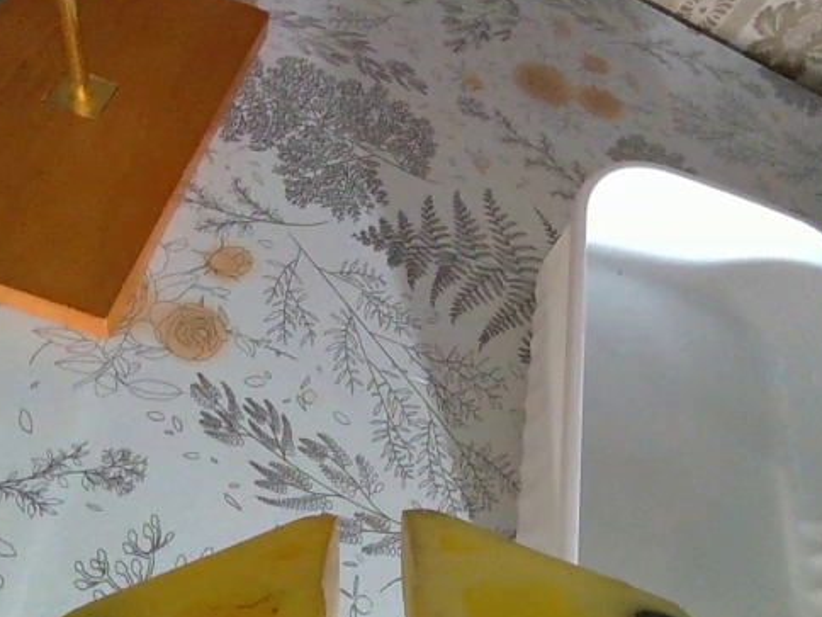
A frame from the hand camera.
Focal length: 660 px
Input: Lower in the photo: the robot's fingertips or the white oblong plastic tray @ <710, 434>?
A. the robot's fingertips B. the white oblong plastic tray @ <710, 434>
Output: A
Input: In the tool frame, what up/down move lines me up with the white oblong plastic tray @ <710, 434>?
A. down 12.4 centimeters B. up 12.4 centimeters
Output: A
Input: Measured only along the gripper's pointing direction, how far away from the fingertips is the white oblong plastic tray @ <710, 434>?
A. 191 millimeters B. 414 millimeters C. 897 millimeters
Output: A
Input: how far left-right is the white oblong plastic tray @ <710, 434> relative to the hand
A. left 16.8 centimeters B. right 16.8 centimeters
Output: B
